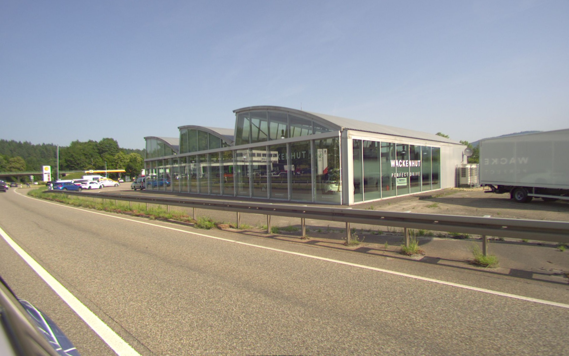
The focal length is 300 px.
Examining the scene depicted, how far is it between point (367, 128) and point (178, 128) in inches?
775

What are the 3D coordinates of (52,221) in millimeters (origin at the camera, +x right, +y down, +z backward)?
(-8970, 1701, -11643)

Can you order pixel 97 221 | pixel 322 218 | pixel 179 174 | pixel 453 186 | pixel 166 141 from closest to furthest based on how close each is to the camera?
pixel 322 218, pixel 97 221, pixel 453 186, pixel 179 174, pixel 166 141

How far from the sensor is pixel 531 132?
14.5m

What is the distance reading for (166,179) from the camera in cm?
3353

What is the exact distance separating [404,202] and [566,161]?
7.19m

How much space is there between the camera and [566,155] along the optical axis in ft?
42.7

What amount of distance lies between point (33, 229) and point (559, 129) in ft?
69.6

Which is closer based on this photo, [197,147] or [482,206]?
[482,206]

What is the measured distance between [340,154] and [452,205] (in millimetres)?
6335

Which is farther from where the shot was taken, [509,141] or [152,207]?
[509,141]

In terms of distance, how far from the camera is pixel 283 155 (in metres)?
19.3

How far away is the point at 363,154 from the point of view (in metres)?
16.4

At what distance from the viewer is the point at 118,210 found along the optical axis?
14.5 metres

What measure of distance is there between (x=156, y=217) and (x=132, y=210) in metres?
3.52

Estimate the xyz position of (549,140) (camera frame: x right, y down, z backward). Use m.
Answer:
(12.49, -1.63, -13.69)

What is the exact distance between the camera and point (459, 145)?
2788 centimetres

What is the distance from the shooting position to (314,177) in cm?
1722

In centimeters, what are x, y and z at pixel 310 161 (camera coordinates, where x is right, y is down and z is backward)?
(176, -87, -1700)

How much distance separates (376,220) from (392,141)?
46.6 ft

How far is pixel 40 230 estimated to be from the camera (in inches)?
364

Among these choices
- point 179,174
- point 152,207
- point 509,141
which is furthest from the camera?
point 179,174

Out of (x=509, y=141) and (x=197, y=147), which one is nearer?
(x=509, y=141)
